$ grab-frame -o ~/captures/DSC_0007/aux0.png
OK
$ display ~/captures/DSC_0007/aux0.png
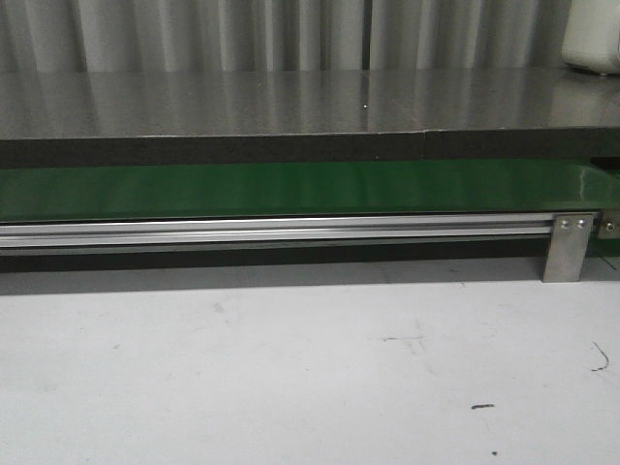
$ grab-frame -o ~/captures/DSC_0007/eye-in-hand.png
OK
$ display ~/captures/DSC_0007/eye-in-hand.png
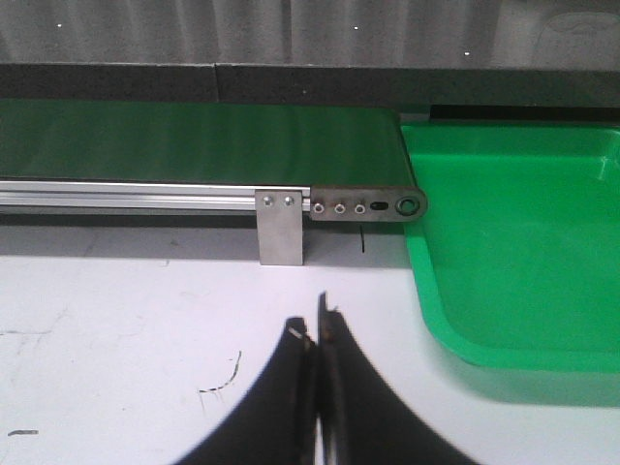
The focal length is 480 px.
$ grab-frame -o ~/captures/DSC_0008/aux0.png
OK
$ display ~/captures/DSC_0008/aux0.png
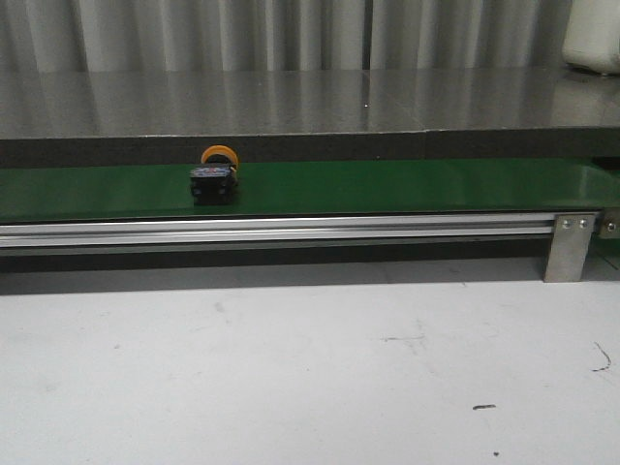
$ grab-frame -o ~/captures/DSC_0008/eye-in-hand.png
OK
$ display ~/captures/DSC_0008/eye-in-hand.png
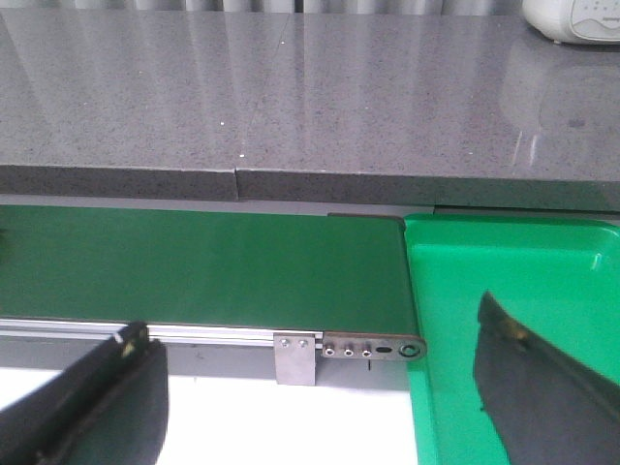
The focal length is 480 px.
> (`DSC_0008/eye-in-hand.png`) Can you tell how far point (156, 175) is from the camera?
20.8 inches.
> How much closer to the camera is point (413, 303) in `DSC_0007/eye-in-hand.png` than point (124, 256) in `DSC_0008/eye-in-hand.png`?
4.3 inches.
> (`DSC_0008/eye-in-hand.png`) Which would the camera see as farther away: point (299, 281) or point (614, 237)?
Point (614, 237).
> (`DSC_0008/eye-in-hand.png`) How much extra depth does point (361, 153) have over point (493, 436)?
6.4 inches.
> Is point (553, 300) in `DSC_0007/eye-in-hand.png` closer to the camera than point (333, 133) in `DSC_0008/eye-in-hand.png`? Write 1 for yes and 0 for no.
1
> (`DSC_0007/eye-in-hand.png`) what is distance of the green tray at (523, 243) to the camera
15.6 inches.
